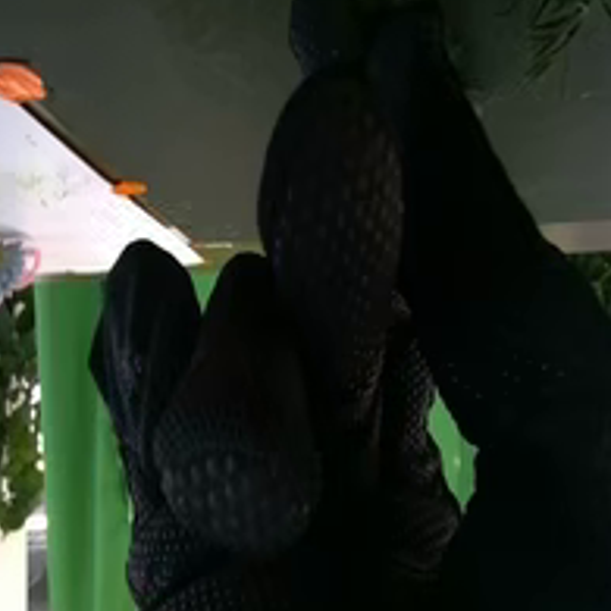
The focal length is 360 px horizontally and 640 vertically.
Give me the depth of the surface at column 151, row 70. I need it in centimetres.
11.8

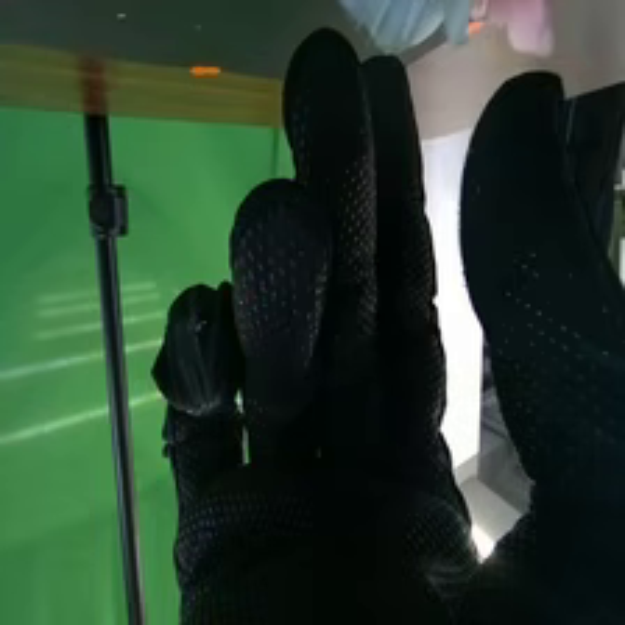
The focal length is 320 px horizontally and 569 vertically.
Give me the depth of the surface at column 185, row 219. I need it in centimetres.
109.5

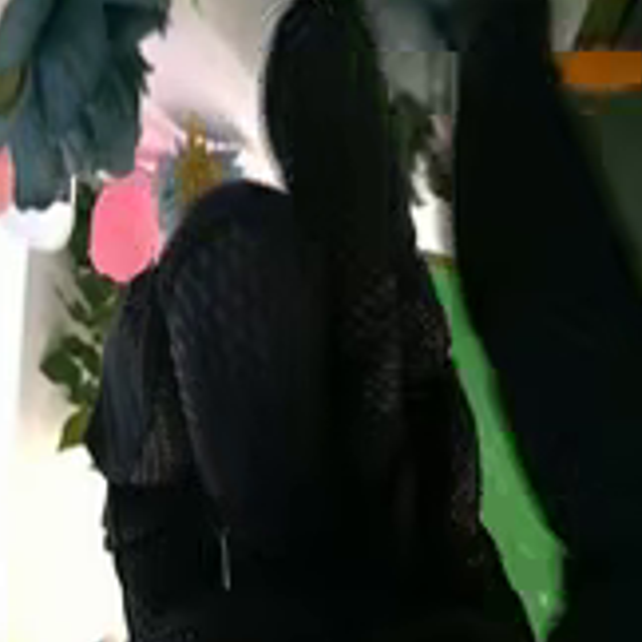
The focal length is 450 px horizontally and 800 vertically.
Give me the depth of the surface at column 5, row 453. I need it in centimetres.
255.1

